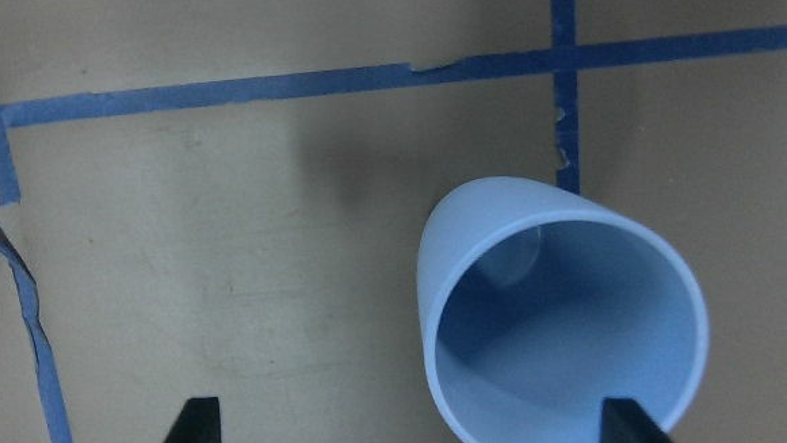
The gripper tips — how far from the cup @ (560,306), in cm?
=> ~11.5 centimetres.
